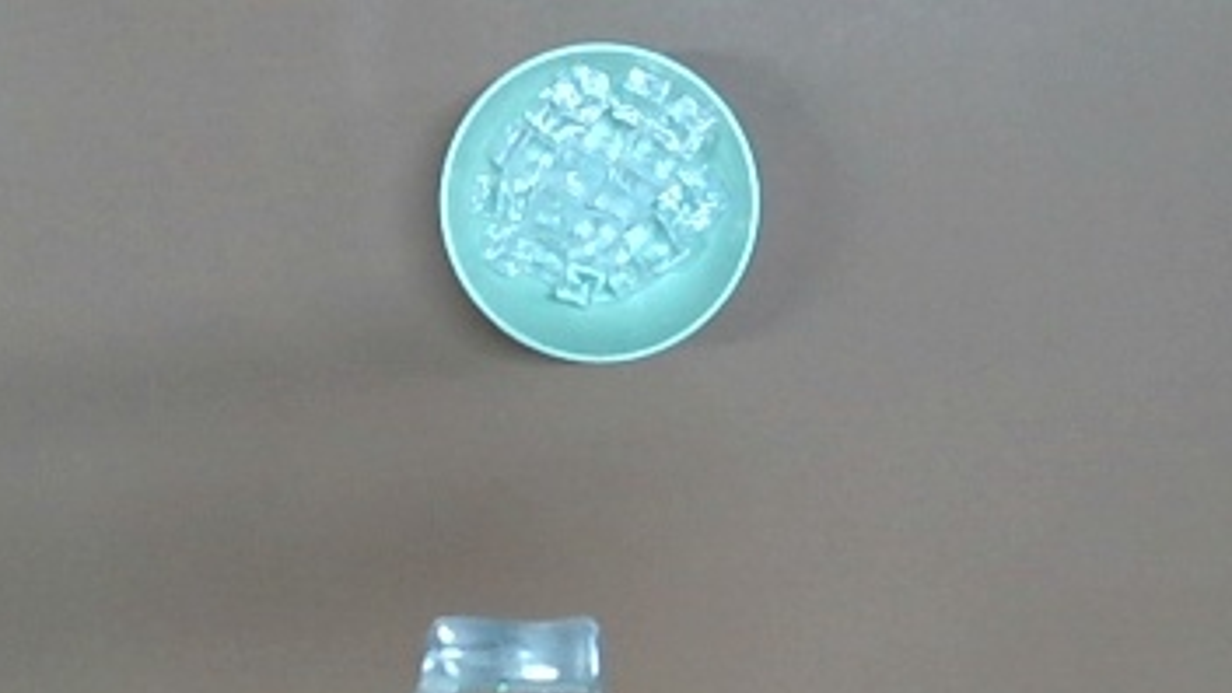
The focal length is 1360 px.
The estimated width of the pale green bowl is 13.6cm.
